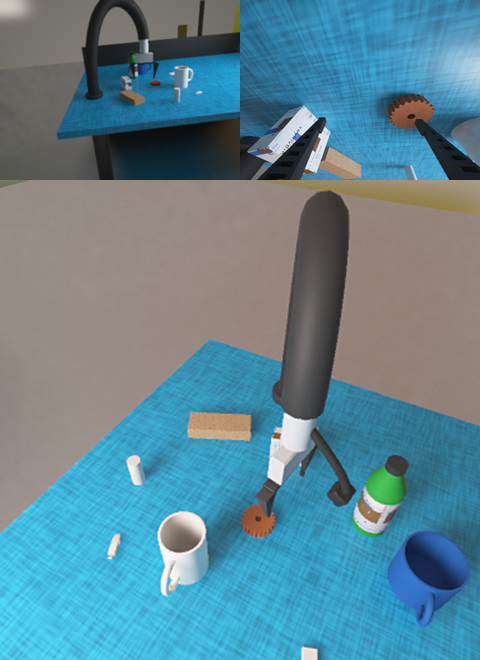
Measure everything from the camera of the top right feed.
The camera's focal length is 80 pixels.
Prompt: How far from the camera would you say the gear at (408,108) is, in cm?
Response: 10.9

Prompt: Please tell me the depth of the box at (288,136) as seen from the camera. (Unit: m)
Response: 0.102

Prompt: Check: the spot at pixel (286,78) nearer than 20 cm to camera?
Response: yes

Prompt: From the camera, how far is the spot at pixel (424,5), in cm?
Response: 7.0

